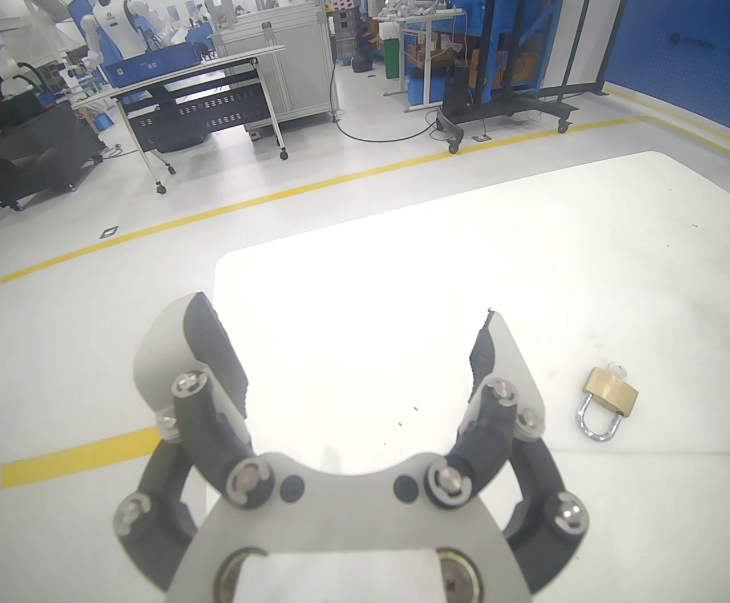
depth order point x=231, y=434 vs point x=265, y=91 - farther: point x=265, y=91
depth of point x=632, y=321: 1 foot
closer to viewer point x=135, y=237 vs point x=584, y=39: point x=135, y=237
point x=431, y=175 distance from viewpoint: 6 feet
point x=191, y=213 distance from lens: 7 feet
